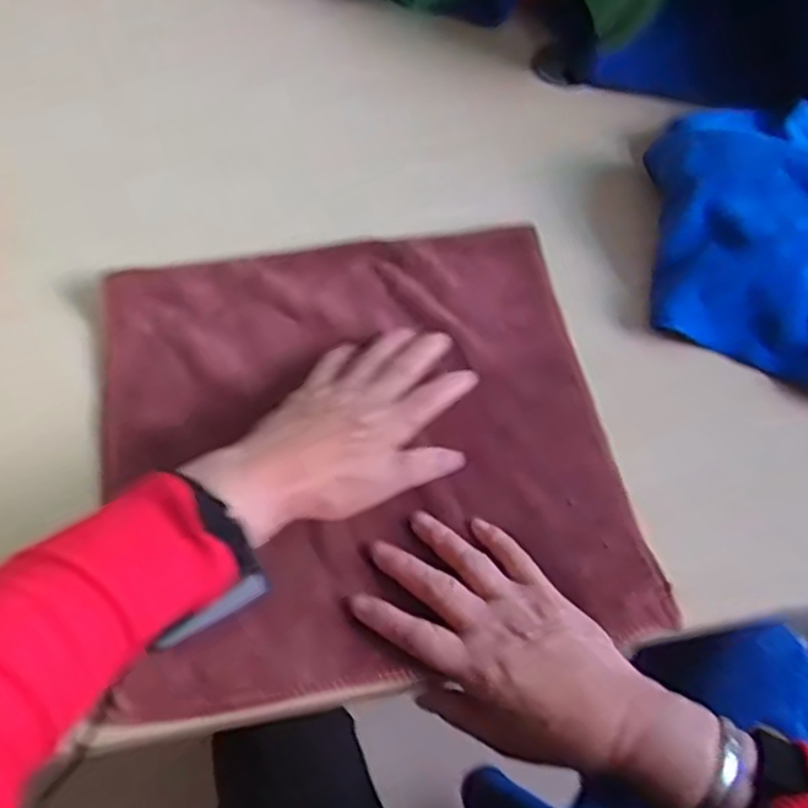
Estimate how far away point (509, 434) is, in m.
0.514
